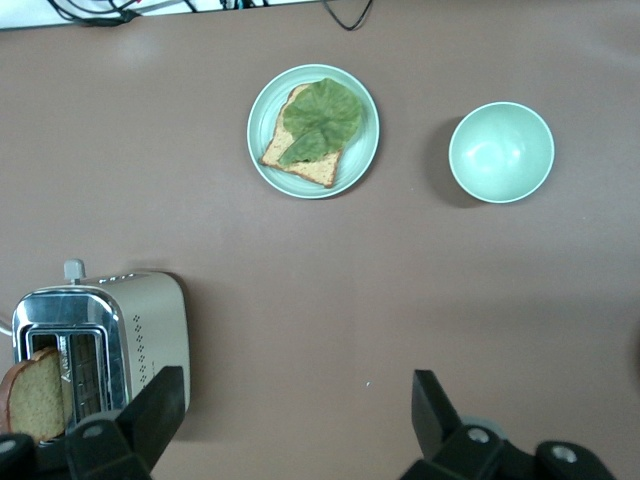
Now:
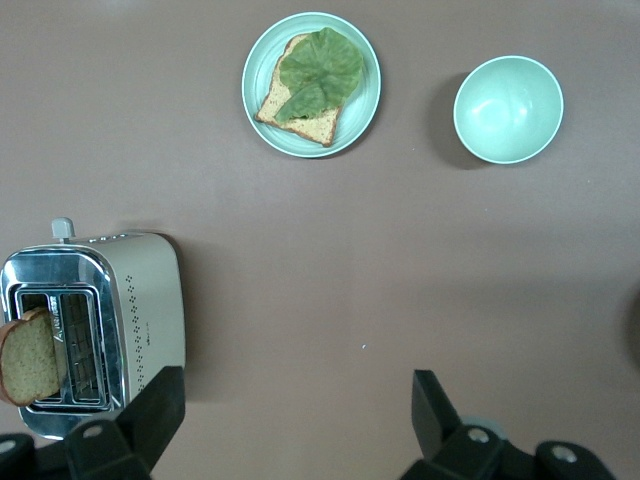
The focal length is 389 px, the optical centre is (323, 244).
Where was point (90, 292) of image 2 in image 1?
[98, 332]
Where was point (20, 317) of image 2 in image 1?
[30, 357]
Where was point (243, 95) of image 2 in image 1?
[248, 140]
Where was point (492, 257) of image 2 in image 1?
[493, 293]
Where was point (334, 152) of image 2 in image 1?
[335, 193]
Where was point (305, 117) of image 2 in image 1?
[307, 160]
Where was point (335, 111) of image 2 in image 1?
[336, 154]
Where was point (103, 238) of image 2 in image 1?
[112, 278]
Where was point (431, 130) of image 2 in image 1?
[428, 171]
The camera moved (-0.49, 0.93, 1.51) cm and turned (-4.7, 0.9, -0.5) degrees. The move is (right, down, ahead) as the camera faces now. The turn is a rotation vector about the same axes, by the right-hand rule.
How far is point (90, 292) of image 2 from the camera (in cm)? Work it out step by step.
Match in image 1: (98, 332)
Lens distortion: small
Without the rotation = (98, 332) rotated by (4.7, -0.9, 0.5) degrees = (93, 298)
Disparity in y = 298 - 292 = 6 px, too small to triangulate
Depth by eye ≈ 45.5 cm
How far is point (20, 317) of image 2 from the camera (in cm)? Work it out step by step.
Match in image 1: (30, 357)
Lens distortion: small
Without the rotation = (30, 357) rotated by (4.7, -0.9, 0.5) degrees = (25, 322)
Disparity in x = 25 - 20 = 5 px, too small to triangulate
Depth by eye ≈ 46.6 cm
